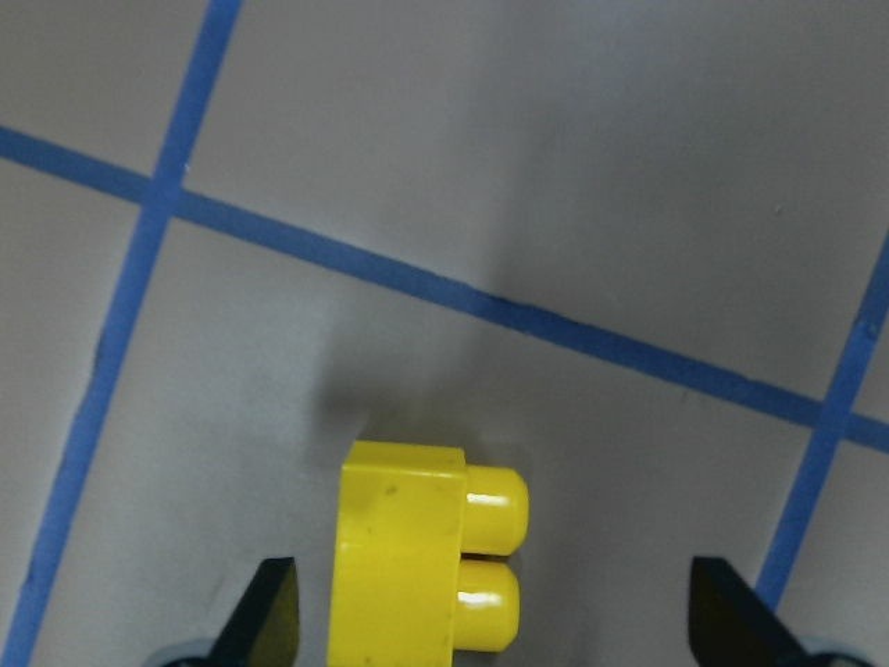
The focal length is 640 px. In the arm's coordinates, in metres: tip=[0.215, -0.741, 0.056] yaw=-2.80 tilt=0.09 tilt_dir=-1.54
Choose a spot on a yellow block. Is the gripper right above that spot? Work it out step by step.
Yellow block: at (418, 507)
Where the gripper would land: (486, 521)
Gap right in the picture ≈ -0.020 m
Gap up in the picture ≈ 0.006 m
Picture right, in the arm's axes = (cos(yaw), sin(yaw)) = (cos(-2.80), sin(-2.80)) = (-0.942, -0.335)
Picture up, in the arm's axes = (-sin(yaw), cos(yaw)) = (0.335, -0.942)
Move = gap right × picture right + gap up × picture up = -0.020 × (-0.942, -0.335) + 0.006 × (0.335, -0.942) = (0.021, 0.001) m
Goal = tip + move = (0.215, -0.741) + (0.021, 0.001) = (0.236, -0.740) m
Length of the move = √(0.021² + 0.001²) = 0.021 m
Lined up (within 0.02 m)? 0.021 ≥ 0.02, so no
